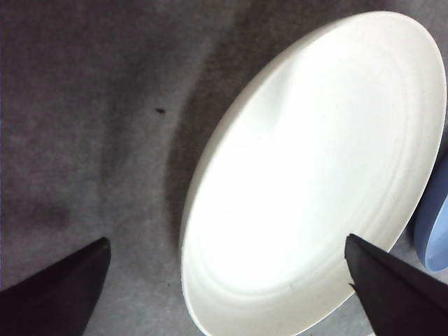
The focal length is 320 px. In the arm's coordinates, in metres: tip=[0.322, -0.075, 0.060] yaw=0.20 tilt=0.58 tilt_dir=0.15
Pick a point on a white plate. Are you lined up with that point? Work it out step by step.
White plate: at (320, 153)
Going straight down, the gripper lands at: (183, 201)
Error right in the image ≈ 0.094 m
Error up in the image ≈ 0.006 m
Image right, in the arm's axes = (cos(yaw), sin(yaw)) = (cos(0.20), sin(0.20)) = (0.980, 0.199)
Image up, in the arm's axes = (-sin(yaw), cos(yaw)) = (-0.199, 0.980)
Move = error right × image right + error up × image up = 0.094 × (0.980, 0.199) + 0.006 × (-0.199, 0.980) = (0.091, 0.025) m
New position = tip + move = (0.322, -0.075) + (0.091, 0.025) = (0.413, -0.050) m
Length of the move = √(0.091² + 0.025²) = 0.094 m
Lined up (within 0.02 m)? 0.094 ≥ 0.02, so no
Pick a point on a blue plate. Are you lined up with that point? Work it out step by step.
Blue plate: at (431, 223)
Going straight down, the gripper lands at: (183, 201)
Error right in the image ≈ 0.238 m
Error up in the image ≈ -0.087 m
Image right, in the arm's axes = (cos(yaw), sin(yaw)) = (cos(0.20), sin(0.20)) = (0.980, 0.199)
Image up, in the arm's axes = (-sin(yaw), cos(yaw)) = (-0.199, 0.980)
Move = error right × image right + error up × image up = 0.238 × (0.980, 0.199) + (-0.087) × (-0.199, 0.980) = (0.251, -0.038) m
New position = tip + move = (0.322, -0.075) + (0.251, -0.038) = (0.573, -0.113) m
Length of the move = √(0.251² + (-0.038)²) = 0.254 m
Lined up (within 0.02 m)? 0.254 ≥ 0.02, so no
